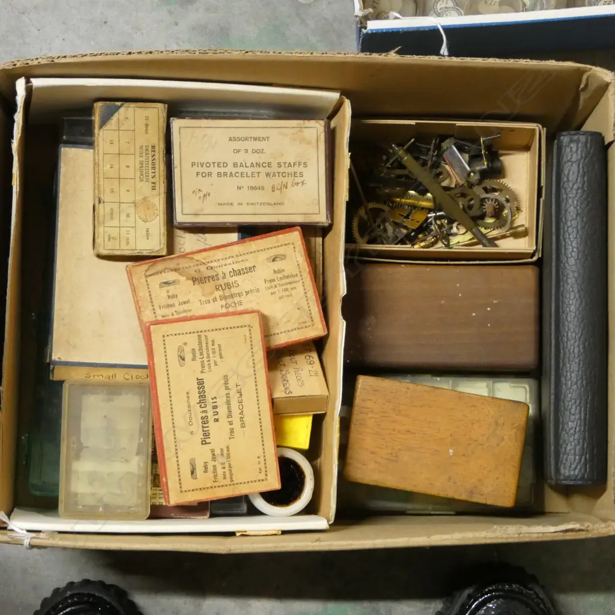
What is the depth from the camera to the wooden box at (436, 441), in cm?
127.2
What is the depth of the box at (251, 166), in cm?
123.9
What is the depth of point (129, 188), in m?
1.23
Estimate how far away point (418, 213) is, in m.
1.27
